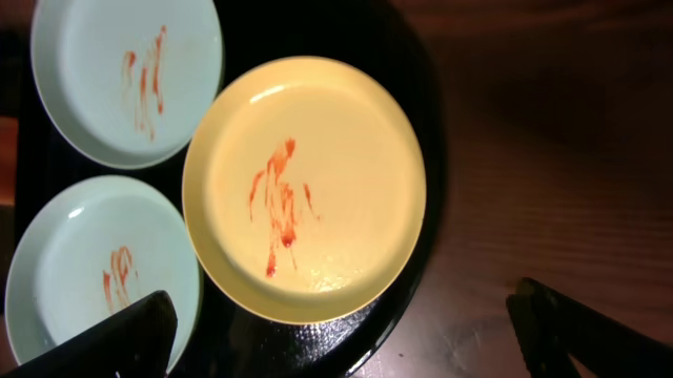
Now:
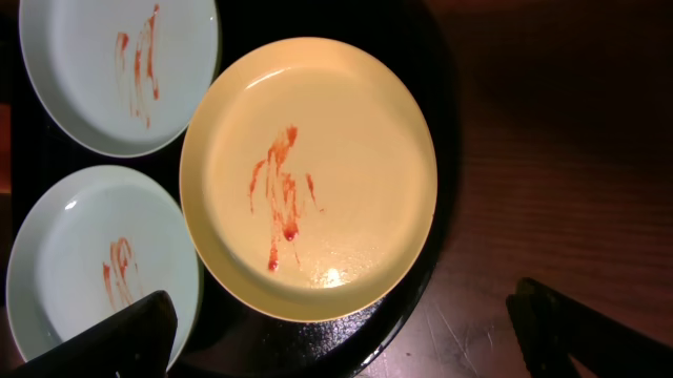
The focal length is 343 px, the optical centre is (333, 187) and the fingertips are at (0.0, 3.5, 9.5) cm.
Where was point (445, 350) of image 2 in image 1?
[436, 350]
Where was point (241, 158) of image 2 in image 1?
[241, 169]
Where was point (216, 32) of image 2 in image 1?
[219, 52]
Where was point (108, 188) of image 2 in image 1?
[112, 198]
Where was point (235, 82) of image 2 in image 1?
[236, 98]
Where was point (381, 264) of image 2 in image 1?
[374, 268]
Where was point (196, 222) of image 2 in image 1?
[197, 230]
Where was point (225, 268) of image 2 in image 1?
[225, 274]
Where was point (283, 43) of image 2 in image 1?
[283, 62]
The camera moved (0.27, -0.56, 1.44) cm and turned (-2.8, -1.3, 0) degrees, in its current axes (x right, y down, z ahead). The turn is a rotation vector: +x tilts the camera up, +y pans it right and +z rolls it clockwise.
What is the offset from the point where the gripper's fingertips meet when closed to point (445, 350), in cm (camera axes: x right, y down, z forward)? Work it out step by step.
In image 1: (436, 350)
Lens distortion: small
Corrected for the turn = (436, 350) rotated by (2.8, 1.3, 0) degrees = (442, 331)
Shift in y = 331 - 350 = -19 px
Pixels from centre = 331 - 187 = 144 px
Depth = (focal length · move down - pixels from centre · move ahead) / shift = (343 · (-0.56) - 144 · 1.44) / (-19) = (-192.08 - 207.36) / (-19) = -399.44 / (-19) = 21.0 cm
Right of the camera = (x - centre x) · depth / focal length = (445 - 333) · 21.0 / 343 = 6.9 cm
Down from the camera = (y - centre y) · depth / focal length = (350 - 187) · 21.0 / 343 = 10.0 cm
Offset = (right, down, depth) - fingertips = (6.9, 10.0, 21.0) - (0.0, 3.5, 9.5) = (6.9, 6.5, 11.5) cm
If I closed now, would that point be between the fingertips? no
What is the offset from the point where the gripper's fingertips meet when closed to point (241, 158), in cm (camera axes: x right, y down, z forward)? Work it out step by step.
In image 1: (241, 169)
Lens distortion: small
Corrected for the turn = (241, 169) rotated by (2.8, 1.3, 0) degrees = (249, 152)
Shift in x = 249 - 241 = 8 px, too small to triangulate
Depth by eye ≈ 24.9 cm
Right of the camera = (x - centre x) · depth / focal length = (241 - 333) · 24.9 / 343 = -6.7 cm
Down from the camera = (y - centre y) · depth / focal length = (158 - 187) · 24.9 / 343 = -2.1 cm
Offset = (right, down, depth) - fingertips = (-6.7, -2.1, 24.9) - (0.0, 3.5, 9.5) = (-6.7, -5.6, 15.4) cm
If I closed now, would that point be between the fingertips? no
